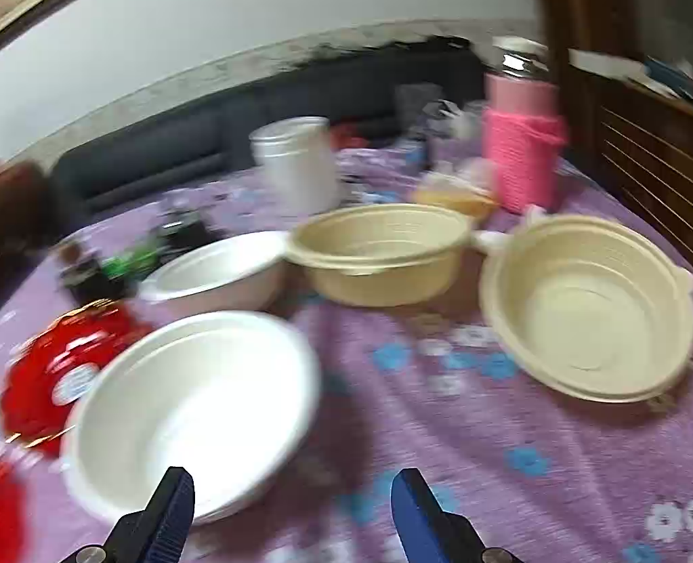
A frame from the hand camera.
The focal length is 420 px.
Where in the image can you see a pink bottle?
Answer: (523, 152)
